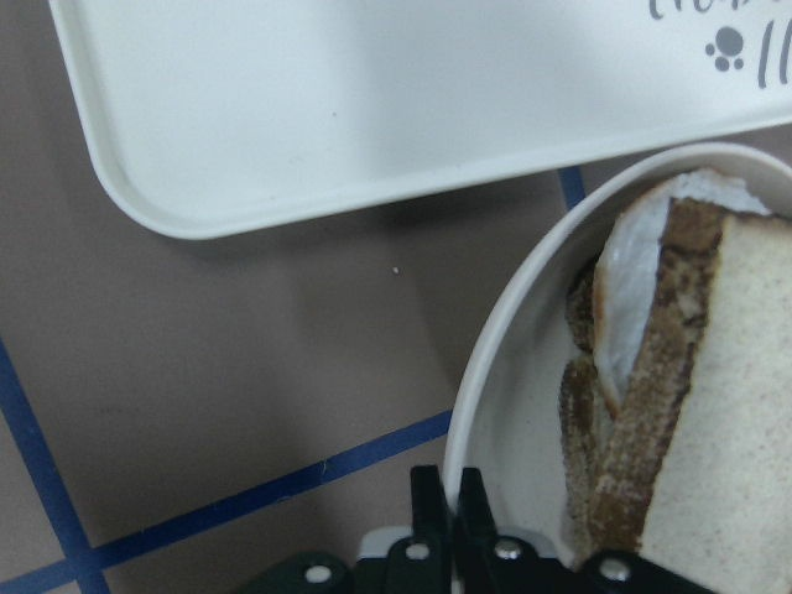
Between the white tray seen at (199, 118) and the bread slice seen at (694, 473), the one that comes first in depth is the bread slice.
